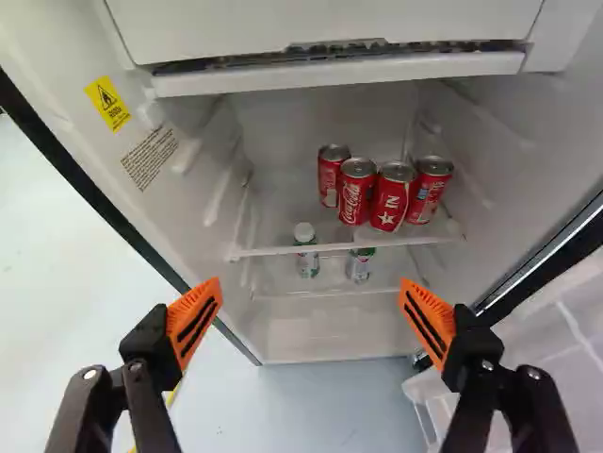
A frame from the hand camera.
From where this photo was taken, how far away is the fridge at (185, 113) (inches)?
10.7 in.

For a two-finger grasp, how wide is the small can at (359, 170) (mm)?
49 mm.

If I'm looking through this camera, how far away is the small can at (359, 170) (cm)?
33.8 cm.

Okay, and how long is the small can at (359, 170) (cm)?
11.2 cm.

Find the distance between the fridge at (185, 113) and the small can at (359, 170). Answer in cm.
24.1 cm.

